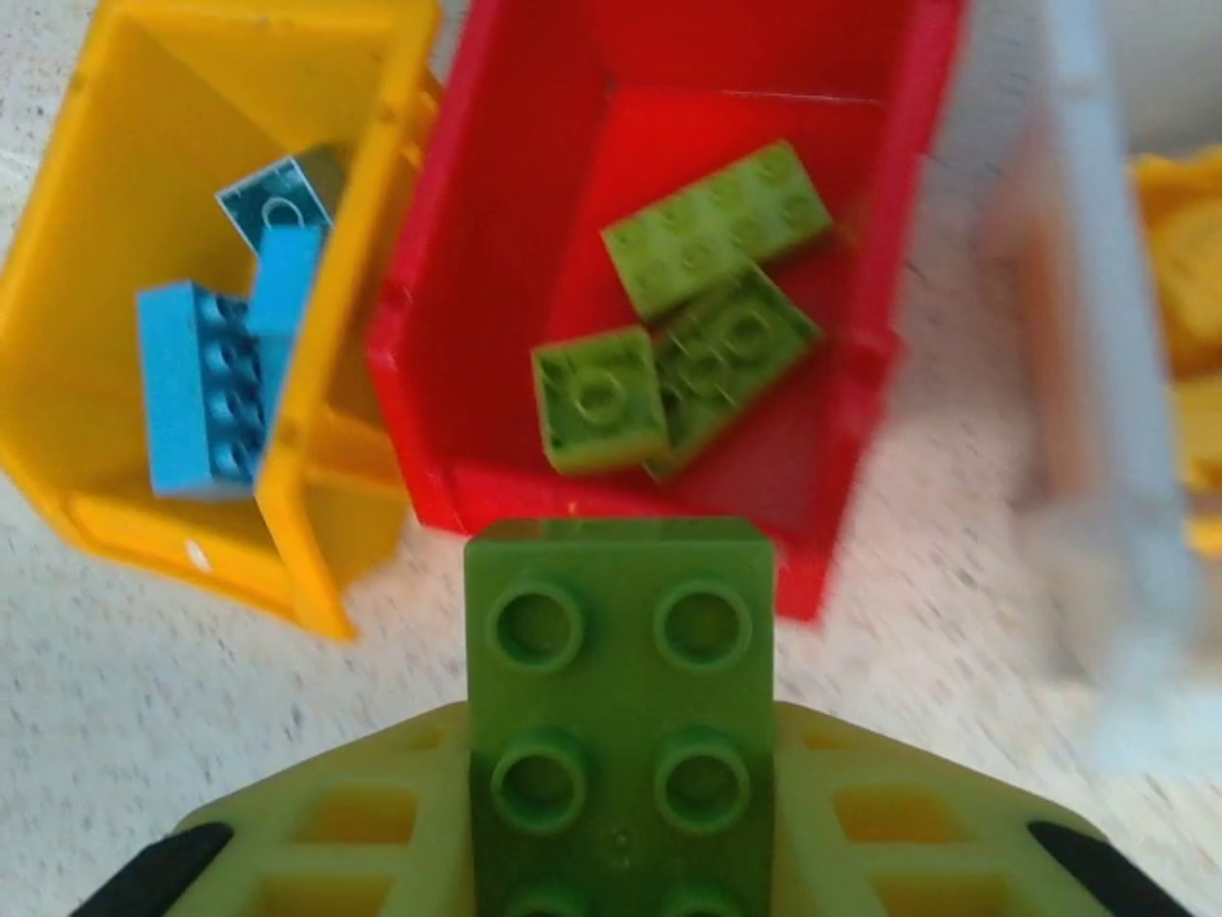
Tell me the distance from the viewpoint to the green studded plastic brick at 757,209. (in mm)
It's 224 mm away.
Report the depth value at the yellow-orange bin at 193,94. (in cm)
I'd say 24.9 cm.
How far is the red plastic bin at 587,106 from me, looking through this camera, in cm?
Approximately 24.9 cm.
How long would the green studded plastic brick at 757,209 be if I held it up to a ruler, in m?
It comes to about 0.063 m.
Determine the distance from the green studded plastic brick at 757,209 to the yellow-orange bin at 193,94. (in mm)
Looks like 192 mm.
